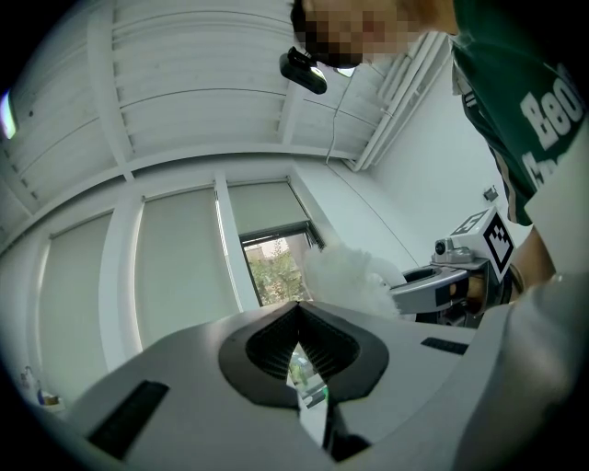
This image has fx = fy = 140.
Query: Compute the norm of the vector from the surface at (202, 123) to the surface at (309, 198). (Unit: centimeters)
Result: 124.9 centimeters
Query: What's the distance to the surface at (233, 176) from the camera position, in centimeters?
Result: 128.9 centimeters
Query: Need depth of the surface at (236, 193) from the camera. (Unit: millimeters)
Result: 1303 millimeters
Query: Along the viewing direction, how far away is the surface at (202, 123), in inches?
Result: 36.4 inches
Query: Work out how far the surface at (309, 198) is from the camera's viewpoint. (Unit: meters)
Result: 1.321 meters
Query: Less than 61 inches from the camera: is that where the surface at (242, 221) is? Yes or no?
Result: yes
